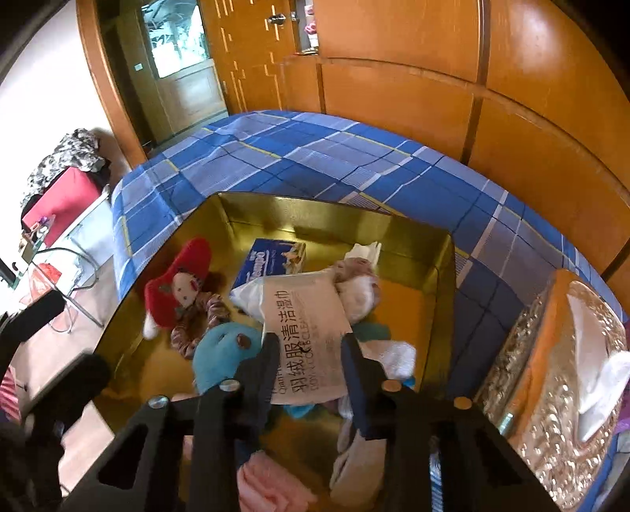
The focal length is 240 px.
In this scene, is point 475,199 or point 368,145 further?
point 368,145

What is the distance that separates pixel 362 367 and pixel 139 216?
0.465m

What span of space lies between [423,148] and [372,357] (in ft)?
1.368

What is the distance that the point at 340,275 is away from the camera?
18.5 cm

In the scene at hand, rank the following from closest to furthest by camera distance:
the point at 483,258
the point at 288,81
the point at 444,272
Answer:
the point at 444,272 → the point at 483,258 → the point at 288,81

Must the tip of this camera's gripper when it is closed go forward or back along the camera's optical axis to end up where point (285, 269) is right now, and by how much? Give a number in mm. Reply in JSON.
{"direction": "forward", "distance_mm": 85}

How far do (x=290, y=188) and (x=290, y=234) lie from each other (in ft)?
0.337

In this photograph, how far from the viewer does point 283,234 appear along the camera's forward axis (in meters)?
0.282

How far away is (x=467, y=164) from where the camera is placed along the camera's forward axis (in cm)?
35.6

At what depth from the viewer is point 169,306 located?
192 millimetres

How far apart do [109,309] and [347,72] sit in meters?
1.342

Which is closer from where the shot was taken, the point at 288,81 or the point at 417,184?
the point at 417,184

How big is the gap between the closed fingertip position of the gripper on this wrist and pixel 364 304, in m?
0.059

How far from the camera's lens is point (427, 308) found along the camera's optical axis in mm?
209

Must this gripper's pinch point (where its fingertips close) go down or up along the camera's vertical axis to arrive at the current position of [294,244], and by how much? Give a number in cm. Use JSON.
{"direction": "up", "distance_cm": 6.6}

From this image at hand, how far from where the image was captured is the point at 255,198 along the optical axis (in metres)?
0.262

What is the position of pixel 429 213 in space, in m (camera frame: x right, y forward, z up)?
(0.154, 0.278, 0.081)

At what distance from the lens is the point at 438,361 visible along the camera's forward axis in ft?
0.485

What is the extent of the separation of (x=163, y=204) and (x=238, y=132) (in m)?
0.297

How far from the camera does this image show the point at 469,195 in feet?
0.963

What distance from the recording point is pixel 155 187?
0.418m

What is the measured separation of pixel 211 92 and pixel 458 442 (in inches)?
149.04

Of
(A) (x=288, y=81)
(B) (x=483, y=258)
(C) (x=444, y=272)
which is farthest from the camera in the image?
(A) (x=288, y=81)

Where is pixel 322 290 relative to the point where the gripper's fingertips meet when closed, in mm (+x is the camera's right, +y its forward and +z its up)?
(7, 27, 27)

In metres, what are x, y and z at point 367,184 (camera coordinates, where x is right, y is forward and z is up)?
(0.083, 0.322, 0.130)

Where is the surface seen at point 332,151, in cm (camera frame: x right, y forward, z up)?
(4.2, 39.5, 22.5)
